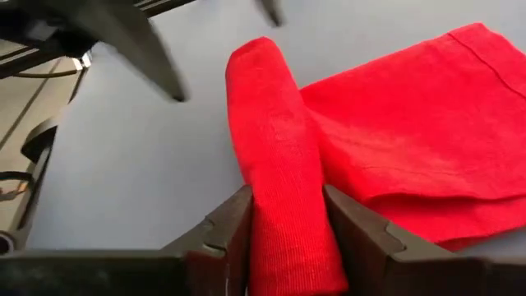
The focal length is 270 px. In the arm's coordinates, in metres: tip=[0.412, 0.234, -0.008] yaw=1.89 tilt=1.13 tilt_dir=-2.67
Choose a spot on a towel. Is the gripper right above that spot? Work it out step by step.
Towel: at (403, 131)
Spot straight below the gripper: (289, 193)
Error right in the picture: about 0.056 m
Error up in the picture: about 0.031 m
Picture right, in the arm's axes = (cos(yaw), sin(yaw)) = (cos(1.89), sin(1.89)) = (-0.314, 0.949)
Picture up, in the arm's axes = (-sin(yaw), cos(yaw)) = (-0.949, -0.314)
Move = error right * picture right + error up * picture up = 0.056 * (-0.314, 0.949) + 0.031 * (-0.949, -0.314) = (-0.047, 0.043) m
Goal = tip + move = (0.412, 0.234) + (-0.047, 0.043) = (0.365, 0.277) m
Length of the move = sqrt((-0.047)^2 + 0.043^2) = 0.064 m
Lined up (within 0.02 m)? 0.064 >= 0.02, so no
